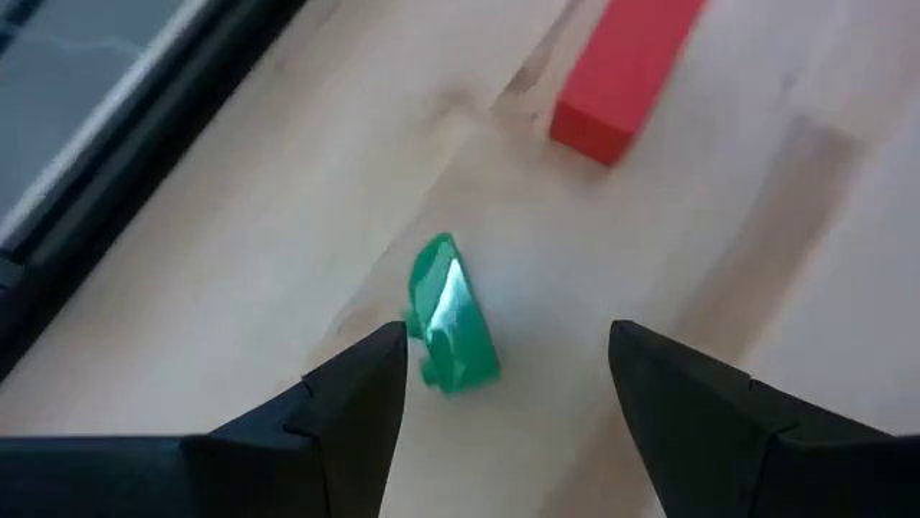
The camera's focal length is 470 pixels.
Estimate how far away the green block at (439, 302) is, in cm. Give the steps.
True size ≈ 4.7 cm
Edges: (423, 247), (466, 391)
Size in the image = √((466 − 423)² + (391 − 247)²) = 150 px
Distance = focal length × true size ÷ size in the image = 470 × 4.7 ÷ 150 = 14.7 cm
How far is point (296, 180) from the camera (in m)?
0.190
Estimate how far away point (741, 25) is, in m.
0.189
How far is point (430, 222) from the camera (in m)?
0.184
